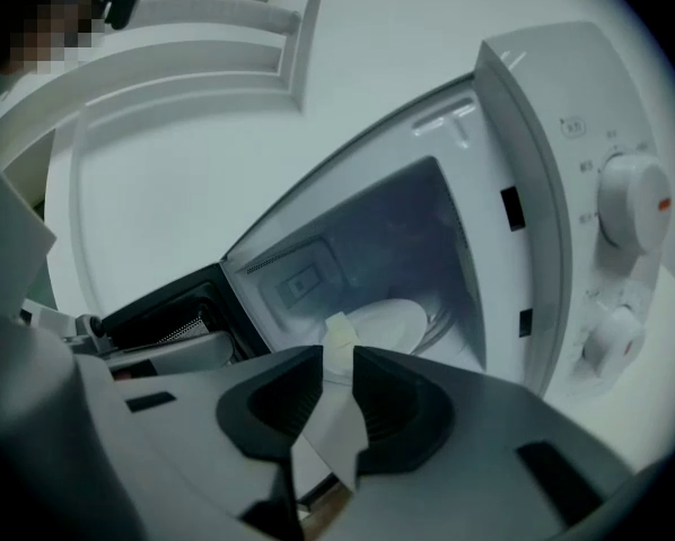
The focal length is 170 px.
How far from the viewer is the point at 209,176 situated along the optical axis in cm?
40.3

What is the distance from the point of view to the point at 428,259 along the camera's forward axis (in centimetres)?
34.6

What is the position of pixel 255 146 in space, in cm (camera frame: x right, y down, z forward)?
(-30.1, -45.6, 50.0)

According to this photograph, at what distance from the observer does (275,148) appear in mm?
547

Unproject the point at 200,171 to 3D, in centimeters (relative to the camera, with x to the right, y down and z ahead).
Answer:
(-42.1, -30.1, 38.6)

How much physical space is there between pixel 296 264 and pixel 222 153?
0.482m

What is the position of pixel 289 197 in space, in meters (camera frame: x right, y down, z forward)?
(-0.039, -0.060, 0.130)

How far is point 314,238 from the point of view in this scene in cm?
41.7

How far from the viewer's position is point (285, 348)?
266mm

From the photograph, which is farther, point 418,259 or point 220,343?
point 418,259

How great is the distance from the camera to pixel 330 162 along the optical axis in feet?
0.335

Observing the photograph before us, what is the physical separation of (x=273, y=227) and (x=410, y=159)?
12.8 cm

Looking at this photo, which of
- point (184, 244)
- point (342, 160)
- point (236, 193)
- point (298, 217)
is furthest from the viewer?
point (236, 193)

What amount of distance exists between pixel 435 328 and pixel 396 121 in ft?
0.684

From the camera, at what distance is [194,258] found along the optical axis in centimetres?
37.0

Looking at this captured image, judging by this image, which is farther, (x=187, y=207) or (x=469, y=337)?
(x=187, y=207)

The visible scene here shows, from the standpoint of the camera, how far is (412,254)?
363 mm

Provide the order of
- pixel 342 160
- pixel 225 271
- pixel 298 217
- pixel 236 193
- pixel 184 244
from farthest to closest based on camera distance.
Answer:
pixel 236 193 > pixel 184 244 > pixel 225 271 > pixel 298 217 > pixel 342 160

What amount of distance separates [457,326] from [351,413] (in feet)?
0.544

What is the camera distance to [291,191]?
12.6cm

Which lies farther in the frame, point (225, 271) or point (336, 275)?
point (336, 275)

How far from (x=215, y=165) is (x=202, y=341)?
1.872ft
